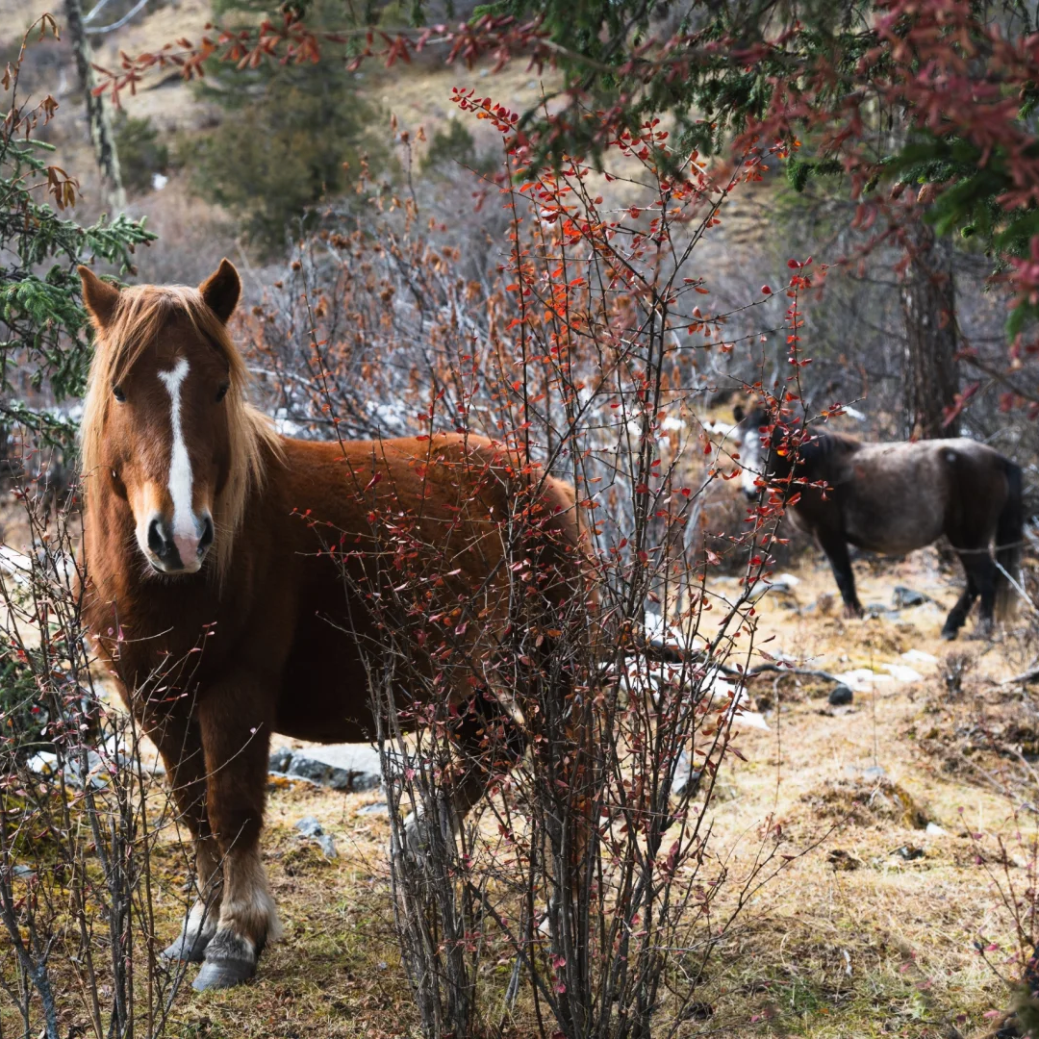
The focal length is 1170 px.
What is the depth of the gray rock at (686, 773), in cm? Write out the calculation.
Edges: (690, 752), (679, 796)
Physical size ~ 21.7 cm
Apparent size = sqrt((690 - 679)**2 + (796 - 752)**2) = 45 px
Distance = focal length * physical size / apparent size = 1170 * 21.7 / 45 = 564.2 cm
